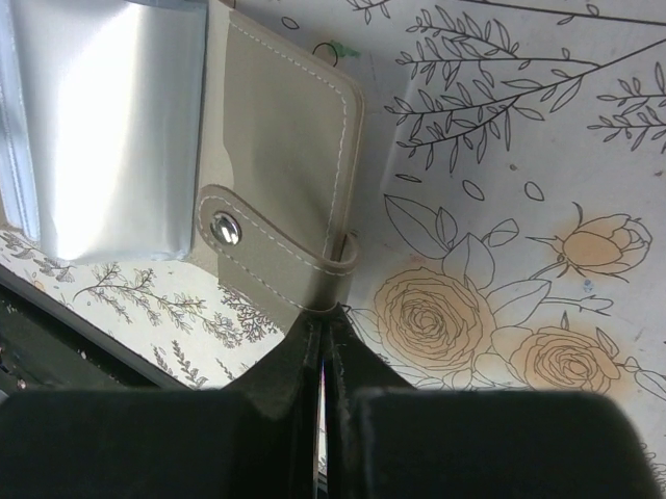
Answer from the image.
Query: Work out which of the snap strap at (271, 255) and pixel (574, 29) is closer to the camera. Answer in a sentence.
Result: Of pixel (574, 29) and the snap strap at (271, 255), the one nearer the lens is pixel (574, 29).
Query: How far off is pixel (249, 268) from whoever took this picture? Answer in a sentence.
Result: The distance from the camera to pixel (249, 268) is 14.2 cm.
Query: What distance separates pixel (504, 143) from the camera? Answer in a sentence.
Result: The distance between the lens and pixel (504, 143) is 11.6 cm.
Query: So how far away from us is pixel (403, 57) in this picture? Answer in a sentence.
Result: From the lens, pixel (403, 57) is about 12.0 cm away.
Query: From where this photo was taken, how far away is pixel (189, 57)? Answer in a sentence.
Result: The depth of pixel (189, 57) is 14.2 cm.
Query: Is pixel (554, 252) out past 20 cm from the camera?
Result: no
